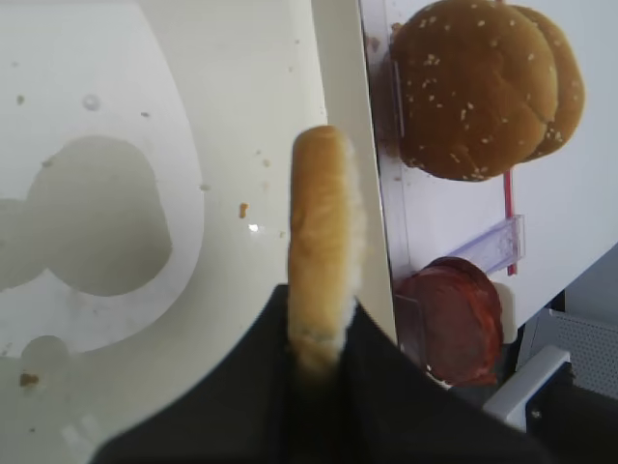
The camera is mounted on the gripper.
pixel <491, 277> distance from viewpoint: 38.5 cm
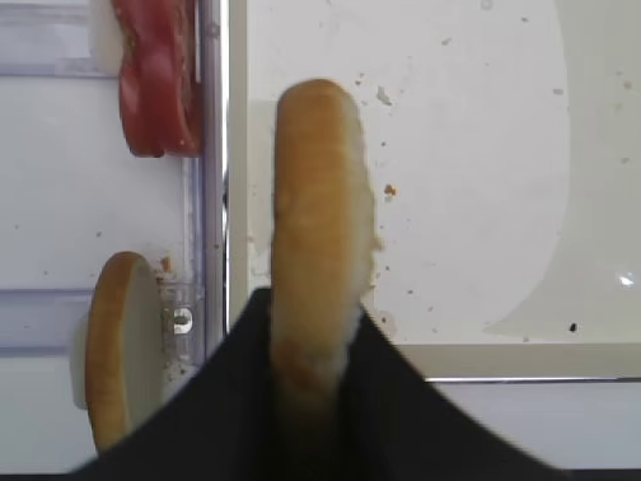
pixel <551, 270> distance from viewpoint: 32.8 cm
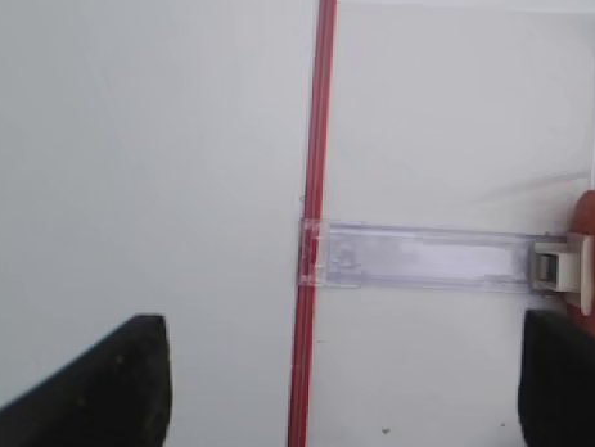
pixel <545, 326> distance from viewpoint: 10.4 cm
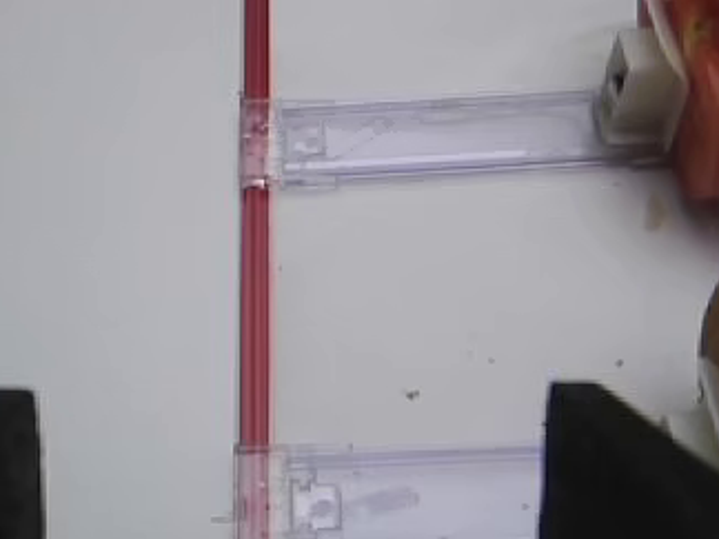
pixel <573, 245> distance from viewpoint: 38.1 cm
